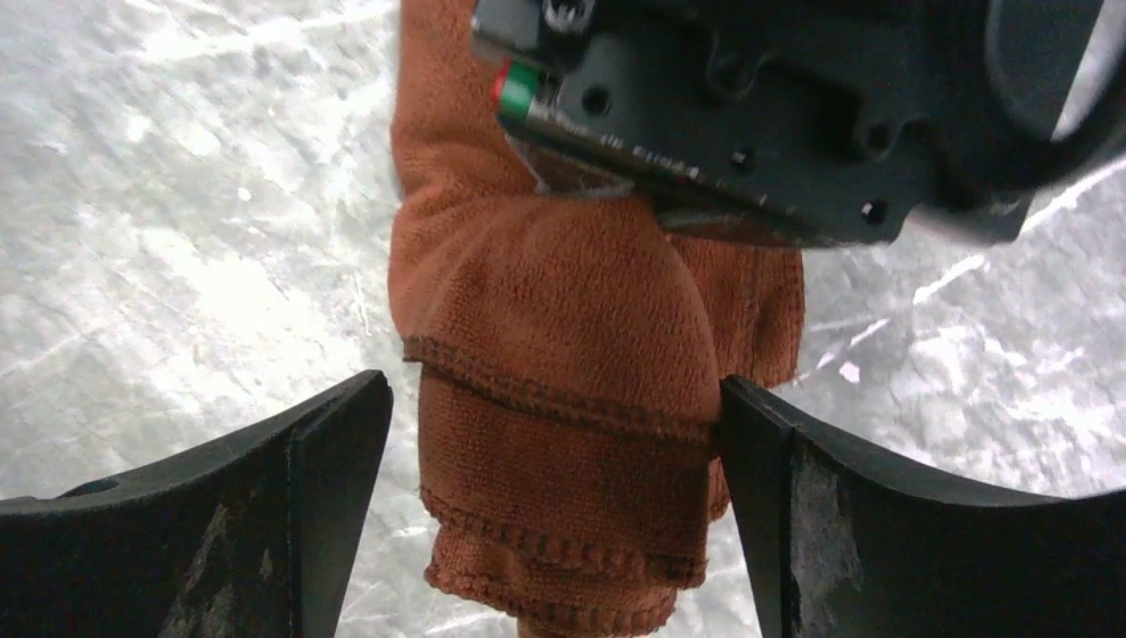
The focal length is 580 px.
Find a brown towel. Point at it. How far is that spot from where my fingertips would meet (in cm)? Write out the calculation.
Where the fingertips would meet: at (551, 389), depth ≈ 14.9 cm
Brown towel: at (580, 319), depth ≈ 11.9 cm
Forward = object depth - fingertip depth = 11.9 - 14.9 = -3.0 cm
Right of the fingertips ≈ 0.7 cm
Down from the fingertips ≈ -1.8 cm
Total distance = sqrt(forward^2 + right^2 + down^2) = sqrt((-3.0)^2 + 0.7^2 + (-1.8)^2) = 3.6 cm
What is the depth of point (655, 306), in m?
0.12
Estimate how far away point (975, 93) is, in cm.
7.2
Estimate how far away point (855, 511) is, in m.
0.07
